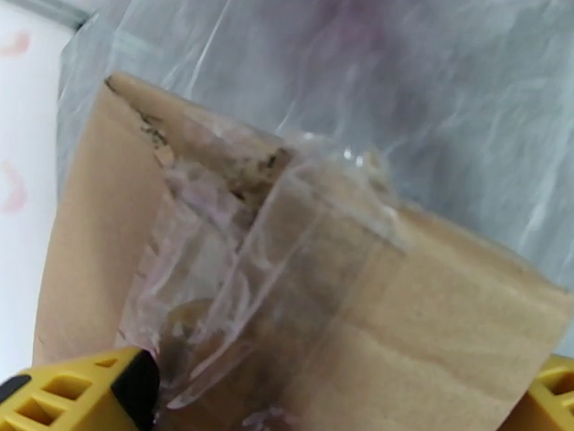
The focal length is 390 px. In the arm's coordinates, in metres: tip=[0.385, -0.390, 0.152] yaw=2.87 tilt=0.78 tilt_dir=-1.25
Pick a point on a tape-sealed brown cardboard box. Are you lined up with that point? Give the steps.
Tape-sealed brown cardboard box: pixel (443, 328)
Where the gripper would land if lowered vertically: (325, 370)
Gap right in the image ~ 0.032 m
Gap up in the image ~ 0.018 m
Image right, in the arm's axes = (cos(yaw), sin(yaw)) = (cos(2.87), sin(2.87)) = (-0.963, 0.268)
Image up, in the arm's axes = (-sin(yaw), cos(yaw)) = (-0.268, -0.963)
Move = gap right * image right + gap up * image up = 0.032 * (-0.963, 0.268) + 0.018 * (-0.268, -0.963) = (-0.036, -0.009) m
New position = tip + move = (0.385, -0.390) + (-0.036, -0.009) = (0.349, -0.399) m
Distance to move = sqrt((-0.036)**2 + (-0.009)**2) = 0.037 m
Lined up (within 0.02 m)? 0.037 >= 0.02, so no
